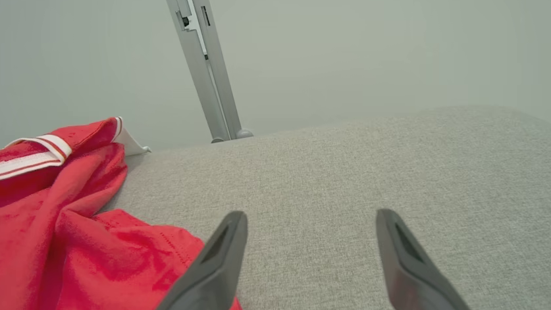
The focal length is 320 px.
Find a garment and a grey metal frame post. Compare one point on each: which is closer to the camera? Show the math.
Garment: at (26, 282), depth: about 19.7 cm
Grey metal frame post: at (207, 66), depth: about 67.5 cm
Comparison: 19.7 < 67.5
Answer: garment
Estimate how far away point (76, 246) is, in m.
0.236
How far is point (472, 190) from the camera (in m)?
0.266
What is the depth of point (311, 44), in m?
0.665
